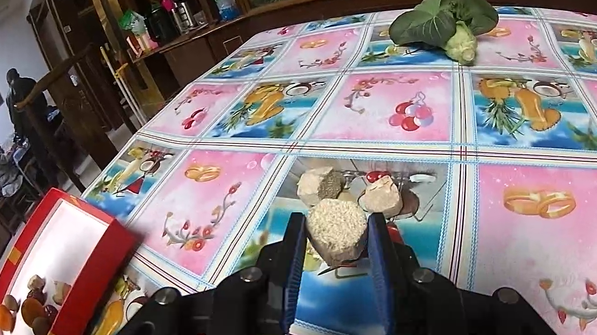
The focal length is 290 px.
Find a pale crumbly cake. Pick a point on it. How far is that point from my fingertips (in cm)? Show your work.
Where the fingertips would meet: pixel (337, 229), depth ≈ 12.9 cm
Pale crumbly cake: pixel (337, 231), depth ≈ 11.7 cm
Ahead = object depth − fingertip depth = 11.7 − 12.9 = -1.2 cm
Right of the fingertips ≈ 0.0 cm
Down from the fingertips ≈ -0.3 cm
Distance = √(ahead² + right² + down²) = √((-1.2)² + 0.0² + (-0.3)²) = 1.2 cm
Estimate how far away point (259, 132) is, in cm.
29.5
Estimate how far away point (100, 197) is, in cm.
27.1
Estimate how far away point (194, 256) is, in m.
0.185
